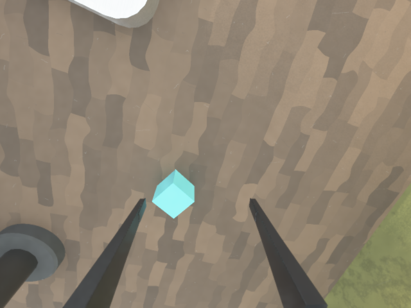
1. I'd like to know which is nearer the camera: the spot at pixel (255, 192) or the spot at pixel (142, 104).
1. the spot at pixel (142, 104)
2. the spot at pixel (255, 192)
1
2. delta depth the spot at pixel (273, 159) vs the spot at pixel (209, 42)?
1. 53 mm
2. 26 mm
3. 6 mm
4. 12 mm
1
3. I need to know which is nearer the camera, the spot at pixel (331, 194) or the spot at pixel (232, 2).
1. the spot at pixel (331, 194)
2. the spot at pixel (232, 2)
2
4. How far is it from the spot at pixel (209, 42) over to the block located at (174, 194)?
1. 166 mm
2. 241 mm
1
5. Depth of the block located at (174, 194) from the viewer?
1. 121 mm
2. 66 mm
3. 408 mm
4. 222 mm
4
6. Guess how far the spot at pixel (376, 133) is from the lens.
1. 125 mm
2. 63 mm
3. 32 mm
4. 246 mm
4
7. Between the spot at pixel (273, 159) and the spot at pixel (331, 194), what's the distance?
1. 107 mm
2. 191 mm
1
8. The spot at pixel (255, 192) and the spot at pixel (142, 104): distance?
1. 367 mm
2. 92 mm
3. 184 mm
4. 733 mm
3
